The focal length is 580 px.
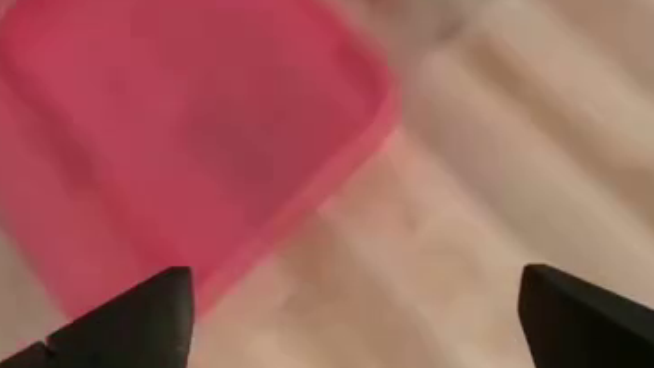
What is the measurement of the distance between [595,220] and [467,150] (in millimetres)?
66

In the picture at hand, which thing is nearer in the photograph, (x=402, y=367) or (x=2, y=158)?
(x=402, y=367)

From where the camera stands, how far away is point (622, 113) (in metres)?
0.265

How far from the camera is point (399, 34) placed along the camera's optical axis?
11.63 inches

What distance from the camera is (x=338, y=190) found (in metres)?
0.301

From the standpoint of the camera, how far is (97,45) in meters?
0.349

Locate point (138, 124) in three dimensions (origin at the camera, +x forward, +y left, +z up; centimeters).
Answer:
(33.8, 11.1, 3.5)

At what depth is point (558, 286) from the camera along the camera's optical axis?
3.72 inches

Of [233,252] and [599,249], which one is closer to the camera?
[599,249]

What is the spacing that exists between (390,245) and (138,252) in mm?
147

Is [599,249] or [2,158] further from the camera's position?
[2,158]

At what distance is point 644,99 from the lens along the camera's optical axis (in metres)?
0.262

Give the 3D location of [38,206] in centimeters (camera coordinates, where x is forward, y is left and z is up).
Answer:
(35.6, 18.0, -1.4)

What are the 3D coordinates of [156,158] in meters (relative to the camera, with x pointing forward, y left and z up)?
(0.333, 0.099, 0.015)

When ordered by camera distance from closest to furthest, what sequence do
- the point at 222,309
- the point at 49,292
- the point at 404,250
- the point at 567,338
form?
the point at 567,338 → the point at 404,250 → the point at 222,309 → the point at 49,292

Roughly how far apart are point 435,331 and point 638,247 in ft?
0.326

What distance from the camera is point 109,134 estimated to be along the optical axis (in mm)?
343

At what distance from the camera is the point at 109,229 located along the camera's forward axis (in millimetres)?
340

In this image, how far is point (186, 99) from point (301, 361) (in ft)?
0.519

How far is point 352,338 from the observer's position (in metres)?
0.296

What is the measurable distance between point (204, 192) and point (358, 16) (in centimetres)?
12.6

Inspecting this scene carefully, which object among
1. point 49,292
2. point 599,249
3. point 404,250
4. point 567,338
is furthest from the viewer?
point 49,292

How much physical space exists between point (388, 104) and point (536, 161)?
0.076 metres
